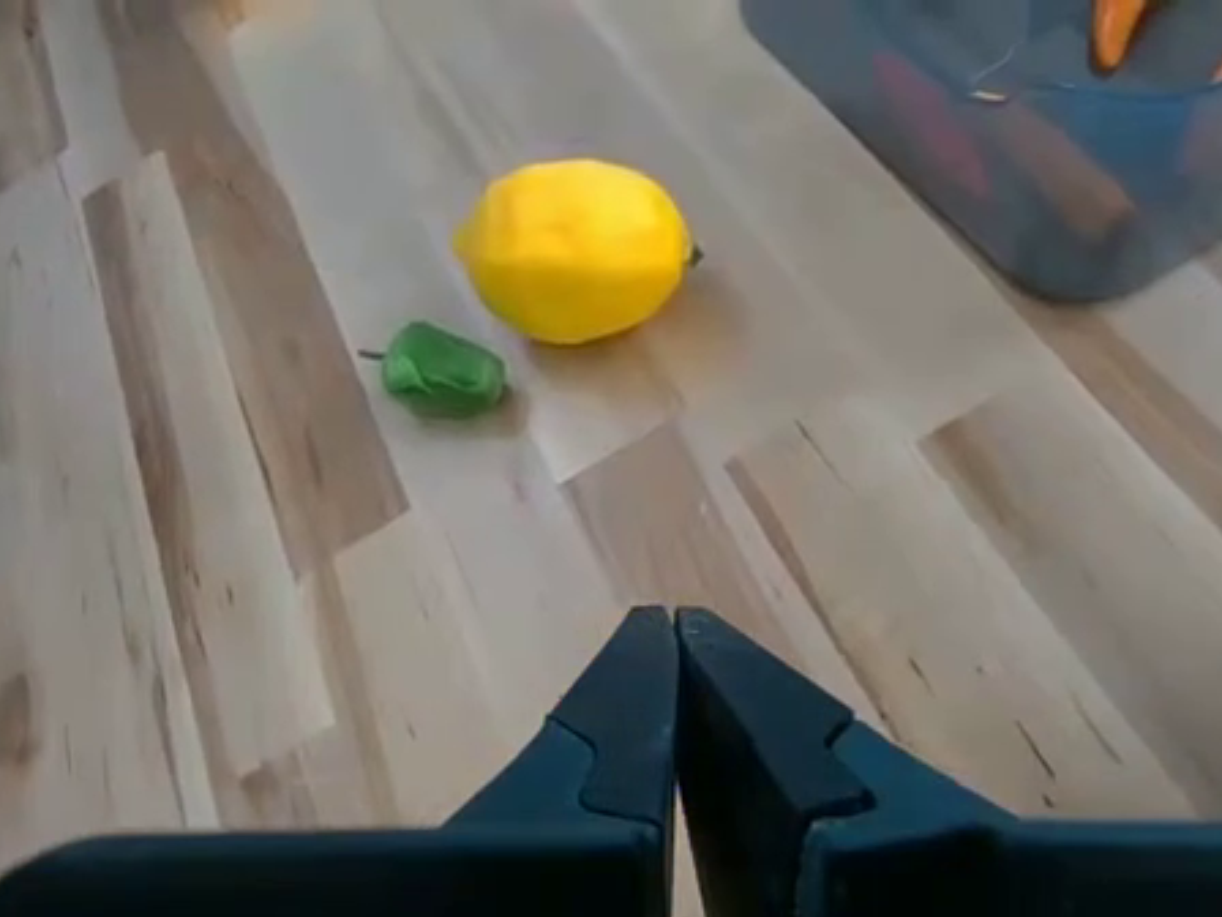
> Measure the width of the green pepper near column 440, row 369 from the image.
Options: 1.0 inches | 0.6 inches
1.0 inches
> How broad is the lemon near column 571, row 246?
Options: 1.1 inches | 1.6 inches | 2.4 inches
2.4 inches
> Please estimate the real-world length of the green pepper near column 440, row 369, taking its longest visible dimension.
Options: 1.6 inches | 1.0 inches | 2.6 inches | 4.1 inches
1.6 inches
